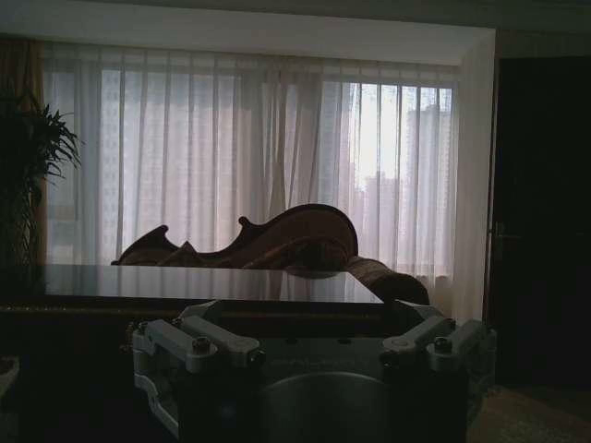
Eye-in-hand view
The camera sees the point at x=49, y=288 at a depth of 898 mm.
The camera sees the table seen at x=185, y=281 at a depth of 1070 mm.
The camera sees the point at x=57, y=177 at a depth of 3070 mm.
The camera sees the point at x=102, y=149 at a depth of 3075 mm.
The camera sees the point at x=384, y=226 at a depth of 3269 mm.
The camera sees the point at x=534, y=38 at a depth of 2335 mm.
